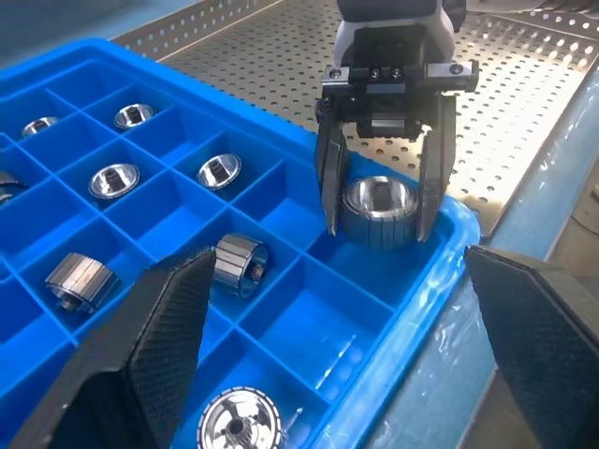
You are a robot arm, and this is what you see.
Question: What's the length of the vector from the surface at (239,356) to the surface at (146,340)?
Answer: 5.3 inches

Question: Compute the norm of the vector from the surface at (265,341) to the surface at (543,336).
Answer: 6.0 inches

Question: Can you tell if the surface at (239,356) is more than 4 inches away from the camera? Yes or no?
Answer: yes

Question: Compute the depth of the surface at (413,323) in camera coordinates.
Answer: 6.0 inches

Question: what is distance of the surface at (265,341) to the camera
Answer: 8.0 inches

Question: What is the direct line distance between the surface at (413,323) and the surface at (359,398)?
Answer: 1.5 inches

